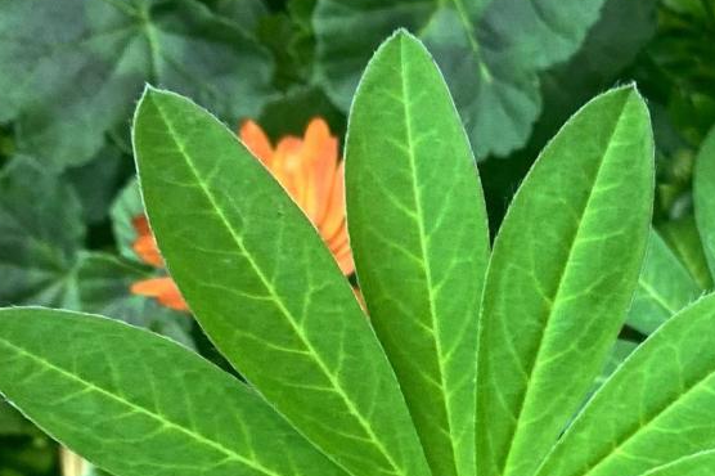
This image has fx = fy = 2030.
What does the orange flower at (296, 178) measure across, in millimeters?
I'd estimate 48 mm.

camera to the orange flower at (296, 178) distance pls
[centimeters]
The orange flower at (296, 178) sits about 39.7 cm away.

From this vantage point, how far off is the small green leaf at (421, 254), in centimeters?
About 29.4 cm from the camera.

